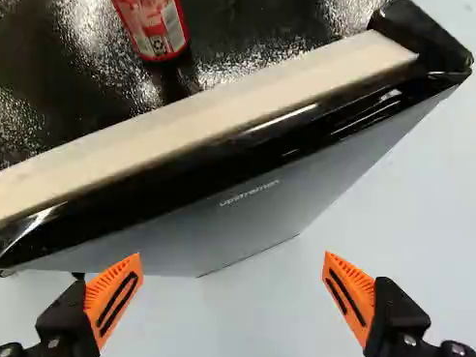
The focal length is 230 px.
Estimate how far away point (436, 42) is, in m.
0.205
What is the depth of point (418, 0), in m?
1.352
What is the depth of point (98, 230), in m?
0.207
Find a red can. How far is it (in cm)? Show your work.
Position in the image: (148, 13)
Edges: (120, 17), (179, 2)
Size in the image = √((179 − 120)² + (17 − 2)²) = 61 px
True size ≈ 5.2 cm
Depth = focal length × true size / size in the image = 230 × 5.2 / 61 = 19.6 cm
